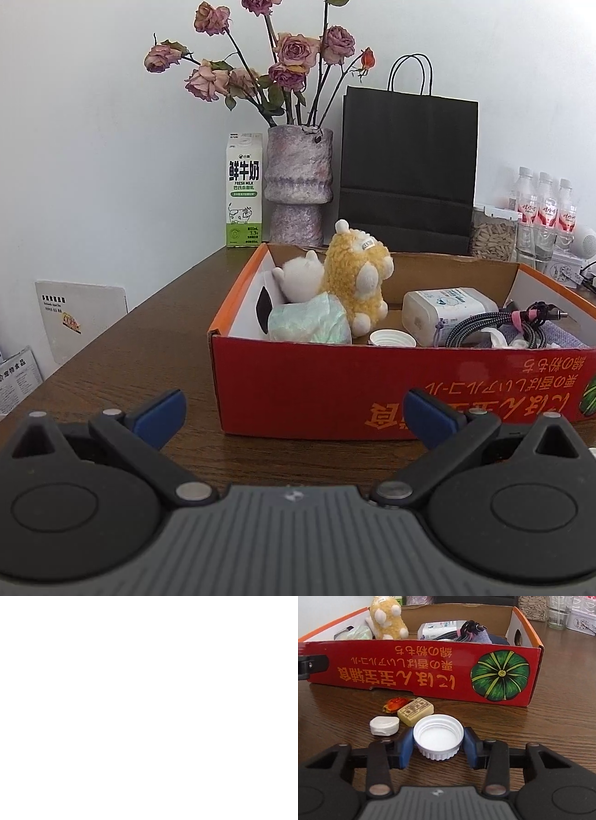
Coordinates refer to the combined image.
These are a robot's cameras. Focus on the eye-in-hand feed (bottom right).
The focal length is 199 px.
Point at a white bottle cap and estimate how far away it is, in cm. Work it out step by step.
Position in the image: (438, 736)
Edge pixels: (434, 714), (444, 759)
Span in pixels = √((444 - 434)² + (759 - 714)²) = 46 px
Physical span ≈ 3.6 cm
Depth = focal length × physical span / span in pixels = 199 × 3.6 / 46 = 15.6 cm
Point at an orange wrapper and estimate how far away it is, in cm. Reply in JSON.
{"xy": [393, 703], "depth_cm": 20.3}
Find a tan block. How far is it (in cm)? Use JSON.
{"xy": [415, 711], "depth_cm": 19.4}
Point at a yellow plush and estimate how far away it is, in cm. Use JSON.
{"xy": [387, 620], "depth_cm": 32.0}
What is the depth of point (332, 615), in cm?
96.2
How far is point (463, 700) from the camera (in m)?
0.221
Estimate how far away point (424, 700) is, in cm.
20.7
